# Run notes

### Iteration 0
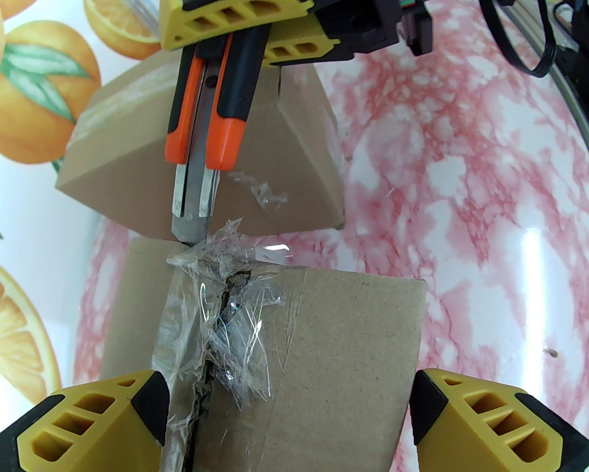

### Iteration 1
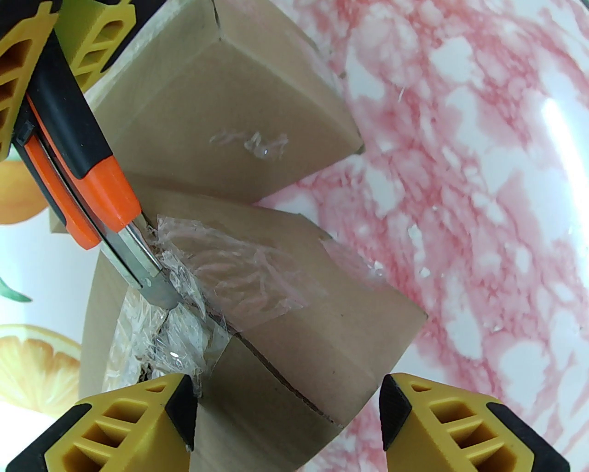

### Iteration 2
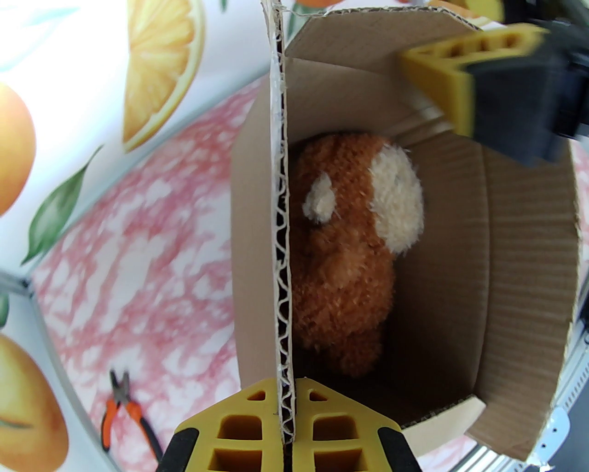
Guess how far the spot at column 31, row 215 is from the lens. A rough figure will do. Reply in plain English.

409 mm or so.

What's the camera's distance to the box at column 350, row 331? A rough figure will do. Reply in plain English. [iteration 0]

93 mm from the camera.

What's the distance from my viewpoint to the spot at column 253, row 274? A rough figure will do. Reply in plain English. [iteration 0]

Looks like 109 mm.

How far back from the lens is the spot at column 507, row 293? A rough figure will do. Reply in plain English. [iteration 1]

I'd estimate 170 mm.

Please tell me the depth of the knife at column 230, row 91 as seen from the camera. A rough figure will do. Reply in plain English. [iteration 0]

I'd estimate 97 mm.

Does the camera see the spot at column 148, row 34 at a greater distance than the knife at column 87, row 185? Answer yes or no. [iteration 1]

yes

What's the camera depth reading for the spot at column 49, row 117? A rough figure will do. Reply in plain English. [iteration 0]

About 349 mm.

